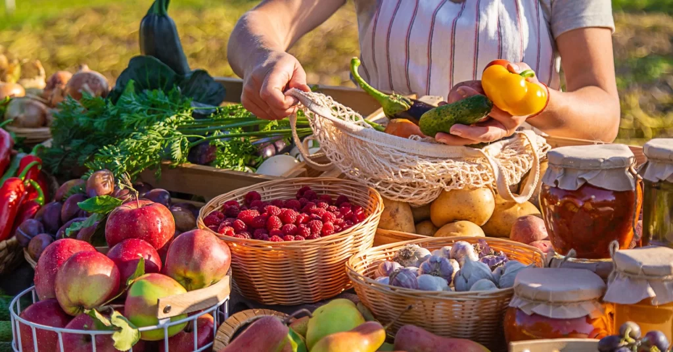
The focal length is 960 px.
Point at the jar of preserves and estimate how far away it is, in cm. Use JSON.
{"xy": [591, 199], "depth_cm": 101.0}
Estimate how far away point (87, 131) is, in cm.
167.9
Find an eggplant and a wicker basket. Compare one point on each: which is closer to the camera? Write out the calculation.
Eggplant: at (392, 100), depth ~ 137.5 cm
Wicker basket: at (301, 257), depth ~ 119.7 cm
Comparison: 119.7 < 137.5
Closer to the camera: wicker basket
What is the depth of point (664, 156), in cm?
99.5
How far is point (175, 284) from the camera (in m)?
1.059
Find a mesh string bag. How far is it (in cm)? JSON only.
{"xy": [414, 156], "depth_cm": 126.8}
